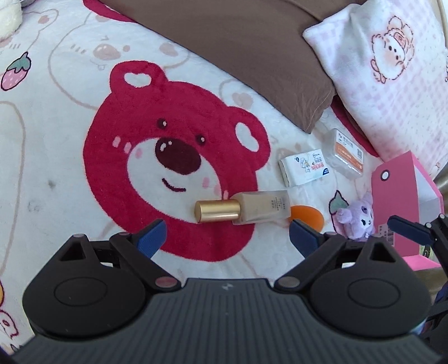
[request] The point at (361, 128) and the bedspread at pixel (56, 126): which one is nearer to the camera?
[reply] The bedspread at pixel (56, 126).
[request] Guess how far the point at (396, 239) is from the lens.
[reply] About 25.8 cm.
[request] Work out which of the point at (378, 243) and the point at (342, 41) is closer to the camera.
[reply] The point at (378, 243).
[request] The point at (128, 335) — depth?
[reply] About 3.6 cm.
[request] the depth at the point at (147, 30)?
[reply] About 27.5 cm.
